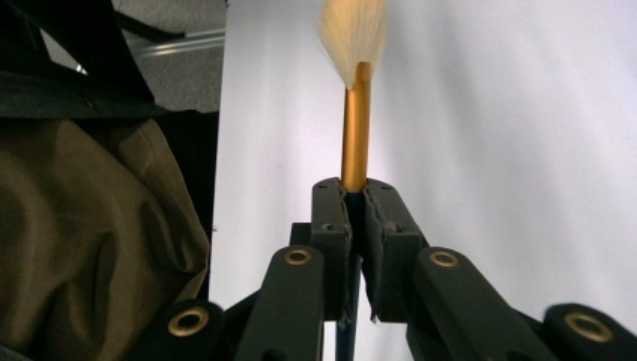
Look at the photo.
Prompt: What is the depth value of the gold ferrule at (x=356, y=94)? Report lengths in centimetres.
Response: 8.9 cm

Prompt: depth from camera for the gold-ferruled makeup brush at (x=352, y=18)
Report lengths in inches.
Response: 3.3 in

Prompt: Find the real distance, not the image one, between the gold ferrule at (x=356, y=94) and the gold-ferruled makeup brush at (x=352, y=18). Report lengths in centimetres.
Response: 1.9 cm

